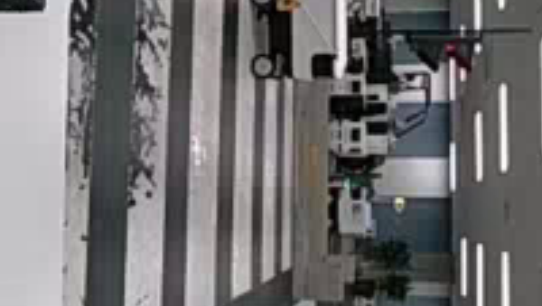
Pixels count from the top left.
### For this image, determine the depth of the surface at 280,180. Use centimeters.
About 573.3 centimeters

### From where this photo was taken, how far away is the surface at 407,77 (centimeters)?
About 1179.5 centimeters

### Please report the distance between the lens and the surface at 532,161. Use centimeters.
About 686.1 centimeters

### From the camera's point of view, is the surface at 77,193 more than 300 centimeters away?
No

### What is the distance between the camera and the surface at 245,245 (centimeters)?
About 442.6 centimeters

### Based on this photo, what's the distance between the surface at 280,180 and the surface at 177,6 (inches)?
About 116.5 inches

